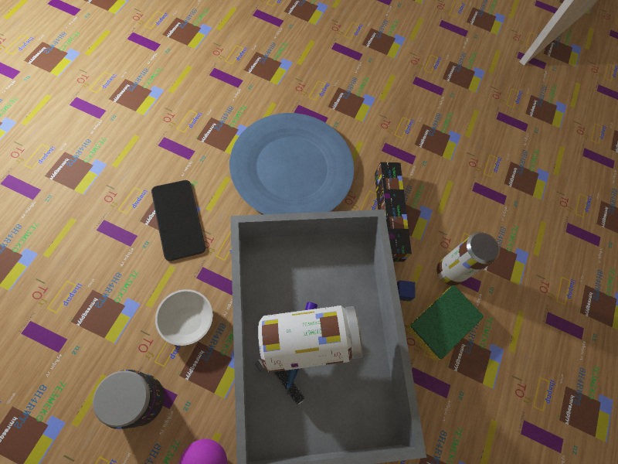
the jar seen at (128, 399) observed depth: 57.0 cm
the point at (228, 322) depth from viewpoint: 71.6 cm
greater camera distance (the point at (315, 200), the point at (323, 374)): The point at (315, 200)
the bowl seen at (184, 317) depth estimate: 70.8 cm
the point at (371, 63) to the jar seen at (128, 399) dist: 80.5 cm
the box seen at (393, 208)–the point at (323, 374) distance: 31.1 cm
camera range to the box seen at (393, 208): 77.6 cm
